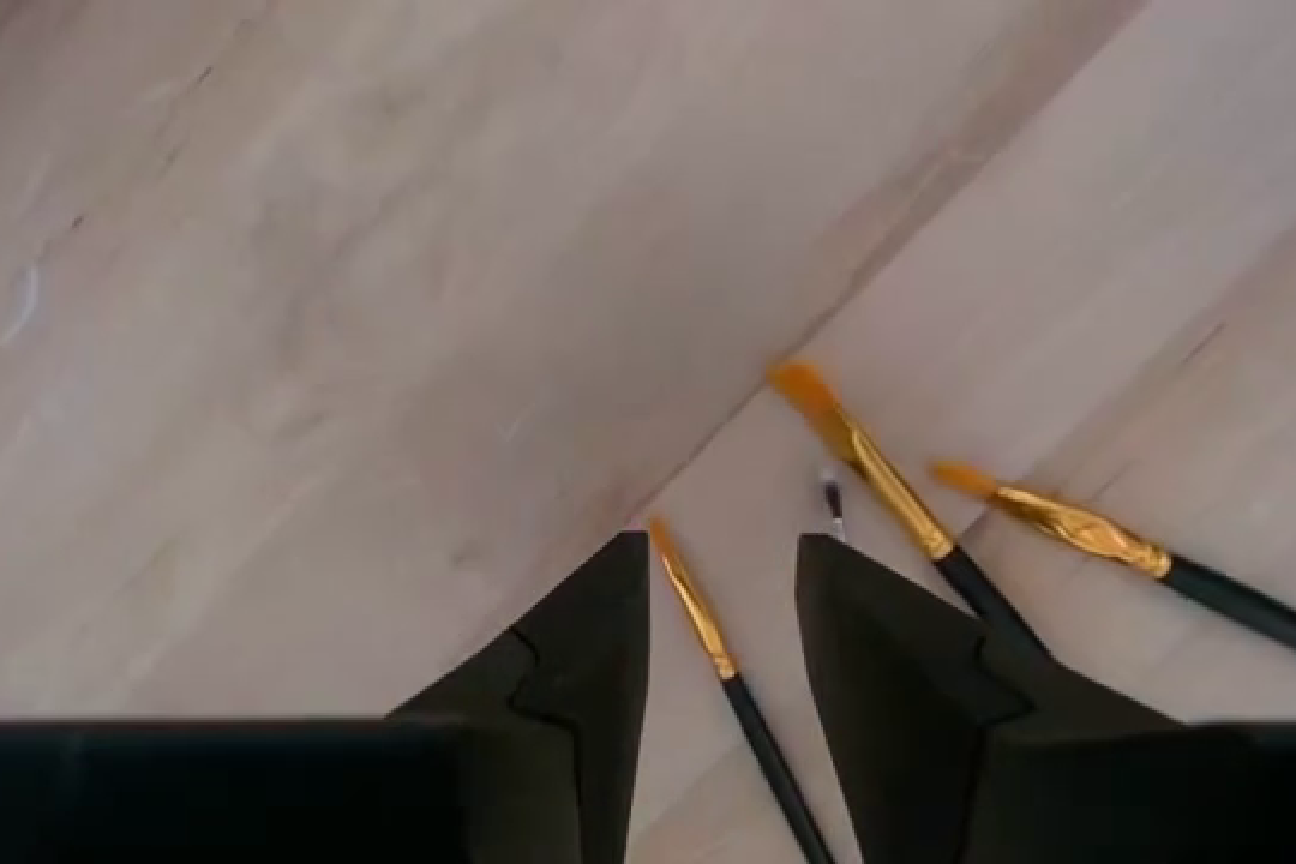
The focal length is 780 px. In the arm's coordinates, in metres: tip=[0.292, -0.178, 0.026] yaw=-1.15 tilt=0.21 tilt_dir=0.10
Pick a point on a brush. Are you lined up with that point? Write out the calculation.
Brush: pixel (728, 666)
Going straight down, the gripper lands at: (701, 520)
Error right in the picture ~ 0.005 m
Error up in the picture ~ -0.028 m
Picture right, in the arm's axes = (cos(yaw), sin(yaw)) = (cos(-1.15), sin(-1.15)) = (0.408, -0.913)
Picture up, in the arm's axes = (-sin(yaw), cos(yaw)) = (0.913, 0.408)
Move = error right * picture right + error up * picture up = 0.005 * (0.408, -0.913) + (-0.028) * (0.913, 0.408) = (-0.024, -0.016) m
Goal = tip + move = (0.292, -0.178) + (-0.024, -0.016) = (0.268, -0.194) m
Distance to move = sqrt((-0.024)**2 + (-0.016)**2) = 0.029 m
Lined up (within 0.02 m)? 0.029 >= 0.02, so no
